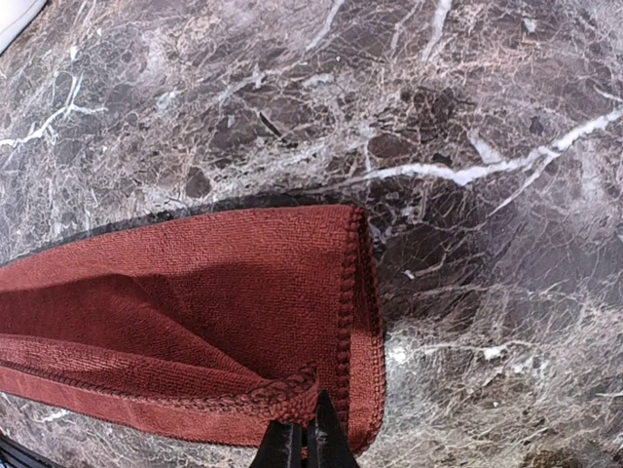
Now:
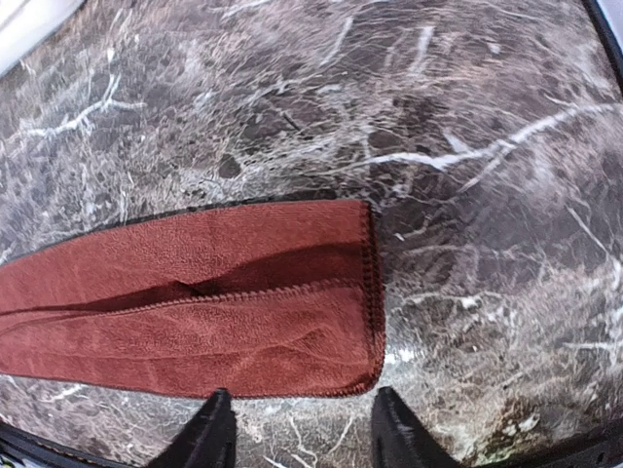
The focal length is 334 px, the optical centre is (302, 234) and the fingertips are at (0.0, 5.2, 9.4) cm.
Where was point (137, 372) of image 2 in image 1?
[116, 407]
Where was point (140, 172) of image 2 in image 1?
[103, 189]
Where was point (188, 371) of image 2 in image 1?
[166, 412]
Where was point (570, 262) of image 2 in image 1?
[616, 301]
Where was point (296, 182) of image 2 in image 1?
[277, 204]
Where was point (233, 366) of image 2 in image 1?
[211, 413]
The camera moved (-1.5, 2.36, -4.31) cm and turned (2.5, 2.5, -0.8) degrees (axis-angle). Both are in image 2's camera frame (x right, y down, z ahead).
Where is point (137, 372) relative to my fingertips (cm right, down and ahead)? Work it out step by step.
Match in image 1: (116, 407)
Lens distortion: too large to triangulate
Depth ≈ 22.6 cm
Right of the camera ≈ -13.0 cm
Down from the camera ≈ 10.9 cm
From the fingertips = (right, down, depth) − fingertips = (-13.0, 10.9, 22.6) − (0.0, 5.2, 9.4) = (-13.0, 5.7, 13.2) cm
Between the fingers? no
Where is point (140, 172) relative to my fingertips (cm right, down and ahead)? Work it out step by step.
Match in image 1: (103, 189)
Lens distortion: too large to triangulate
Depth ≈ 22.5 cm
Right of the camera ≈ -12.0 cm
Down from the camera ≈ -4.6 cm
From the fingertips = (right, down, depth) − fingertips = (-12.0, -4.6, 22.5) − (0.0, 5.2, 9.4) = (-12.0, -9.8, 13.1) cm
Between the fingers? no
